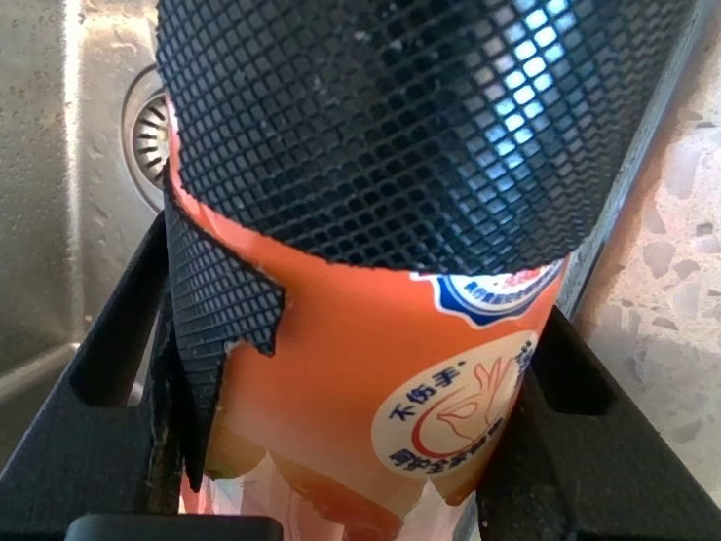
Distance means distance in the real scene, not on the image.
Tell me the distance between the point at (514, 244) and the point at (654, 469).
38 millimeters
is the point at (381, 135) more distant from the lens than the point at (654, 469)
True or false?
false
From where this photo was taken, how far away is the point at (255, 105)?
62 millimeters
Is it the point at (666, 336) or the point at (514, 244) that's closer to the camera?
the point at (514, 244)
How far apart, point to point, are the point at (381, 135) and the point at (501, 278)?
23 millimeters
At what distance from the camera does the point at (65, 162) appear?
469 millimeters
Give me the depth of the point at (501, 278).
73 millimeters
